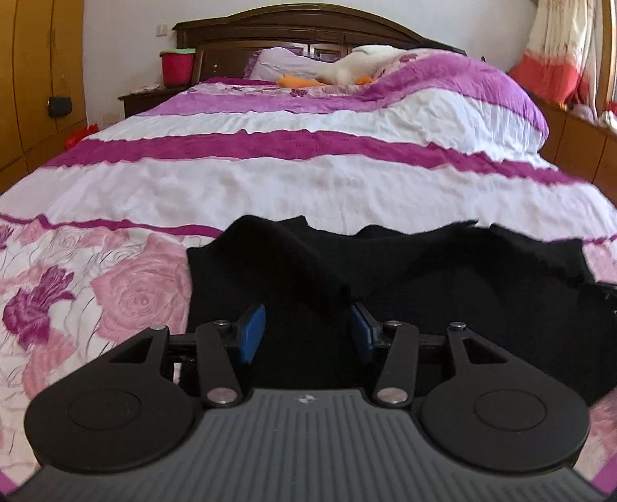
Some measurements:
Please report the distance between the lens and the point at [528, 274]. 175 mm
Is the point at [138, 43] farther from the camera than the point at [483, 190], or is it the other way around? the point at [138, 43]
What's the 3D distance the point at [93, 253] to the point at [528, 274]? 382 mm
